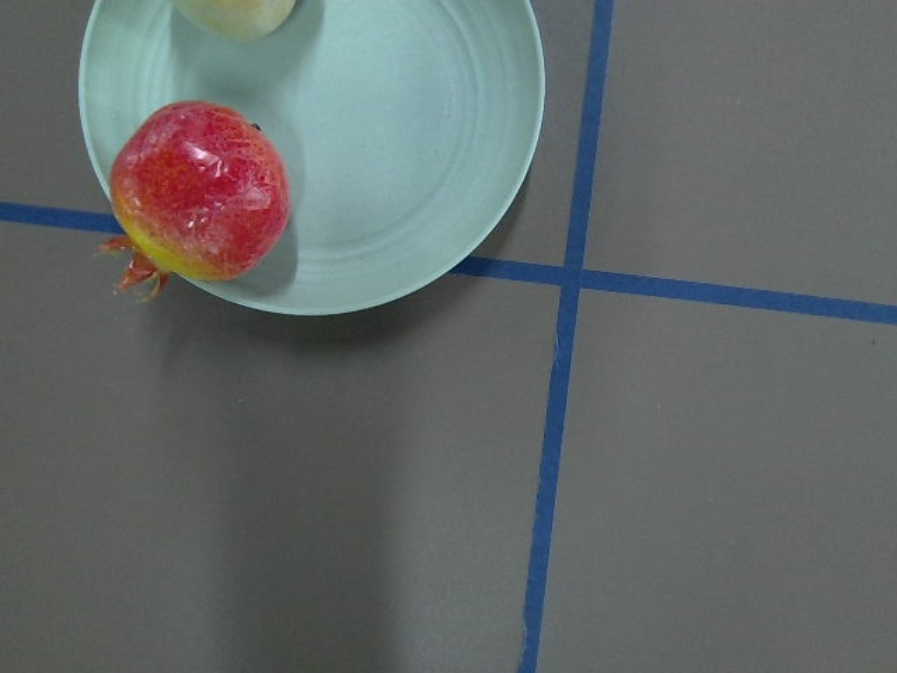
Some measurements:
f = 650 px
Width-wise, the pomegranate at column 198, row 182 comes in at 7.5 centimetres.
